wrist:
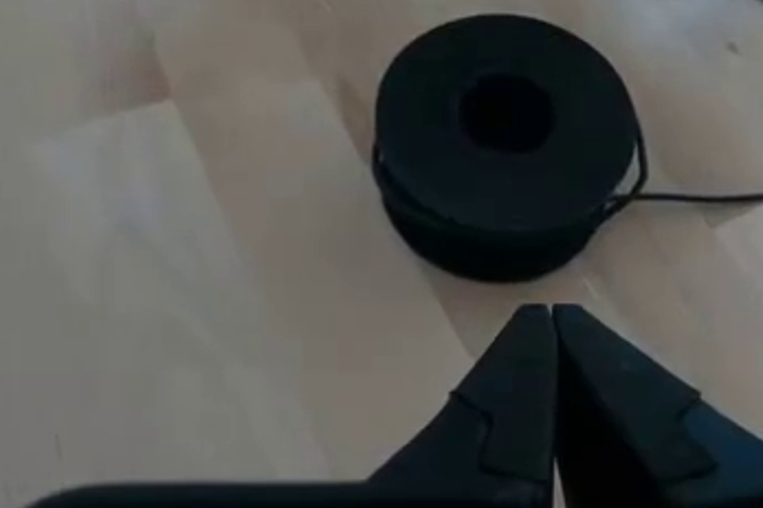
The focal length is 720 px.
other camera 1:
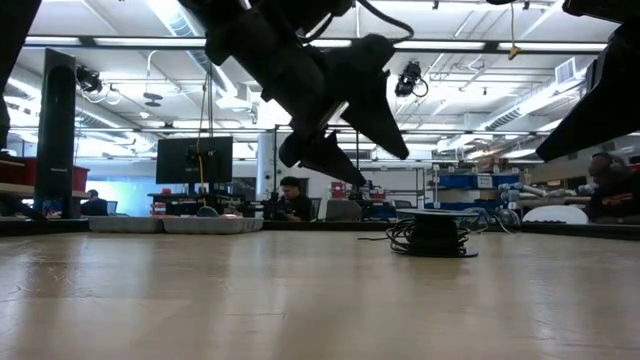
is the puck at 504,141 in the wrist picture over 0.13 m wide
nope

